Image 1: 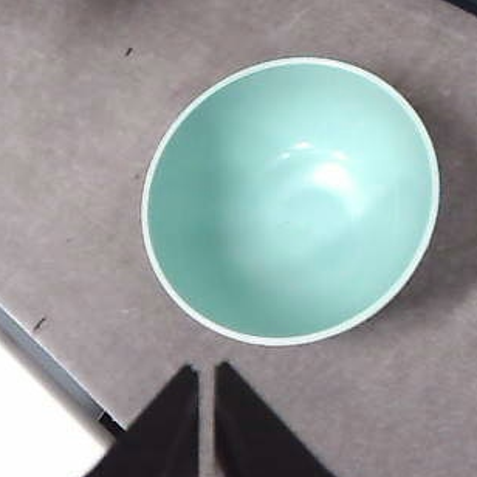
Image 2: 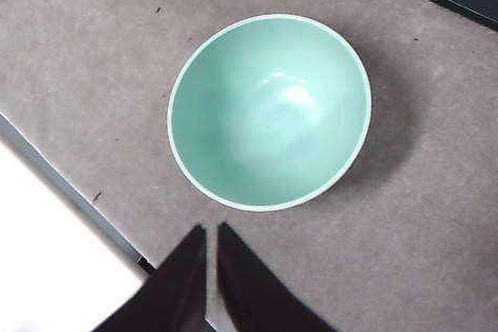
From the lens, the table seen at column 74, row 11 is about 426 millimetres away.
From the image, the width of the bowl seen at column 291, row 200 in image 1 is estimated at 119 millimetres.
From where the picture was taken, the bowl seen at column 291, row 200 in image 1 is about 330 millimetres away.
